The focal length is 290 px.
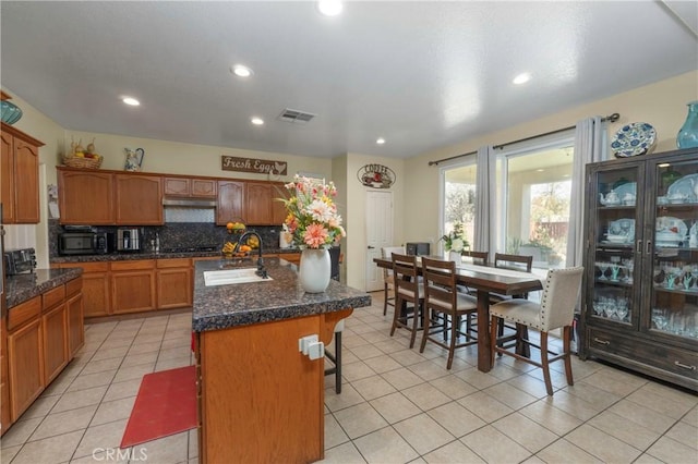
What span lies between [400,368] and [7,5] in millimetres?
3728

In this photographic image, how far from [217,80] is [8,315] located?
2.23 meters

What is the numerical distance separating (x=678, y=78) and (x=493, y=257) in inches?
96.9

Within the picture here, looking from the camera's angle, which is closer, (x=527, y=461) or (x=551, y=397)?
(x=527, y=461)

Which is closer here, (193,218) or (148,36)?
(148,36)

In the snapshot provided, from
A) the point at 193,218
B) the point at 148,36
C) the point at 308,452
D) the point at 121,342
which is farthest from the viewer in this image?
the point at 193,218

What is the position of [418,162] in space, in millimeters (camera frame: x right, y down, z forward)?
(1324, -1324, 5633)

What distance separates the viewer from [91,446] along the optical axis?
1.78 m

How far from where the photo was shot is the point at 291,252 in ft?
16.4

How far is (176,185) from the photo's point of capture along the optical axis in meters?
4.46

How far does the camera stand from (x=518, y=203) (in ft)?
13.3

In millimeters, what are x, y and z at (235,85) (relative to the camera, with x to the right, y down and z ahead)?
(-1060, -1364, 2740)

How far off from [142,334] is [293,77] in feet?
11.2

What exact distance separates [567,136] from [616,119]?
1.54 feet

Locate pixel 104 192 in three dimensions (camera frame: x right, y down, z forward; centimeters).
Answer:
(-339, -55, 407)

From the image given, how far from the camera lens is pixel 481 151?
426 centimetres

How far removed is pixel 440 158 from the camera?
5.11 meters

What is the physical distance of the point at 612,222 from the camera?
2.86 metres

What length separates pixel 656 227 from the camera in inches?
98.0

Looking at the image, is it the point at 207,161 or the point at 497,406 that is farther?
the point at 207,161

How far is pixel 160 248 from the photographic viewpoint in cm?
460

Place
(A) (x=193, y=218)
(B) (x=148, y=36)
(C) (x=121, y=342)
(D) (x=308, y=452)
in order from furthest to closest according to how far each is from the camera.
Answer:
(A) (x=193, y=218) → (C) (x=121, y=342) → (B) (x=148, y=36) → (D) (x=308, y=452)

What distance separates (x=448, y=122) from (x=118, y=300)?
16.3ft
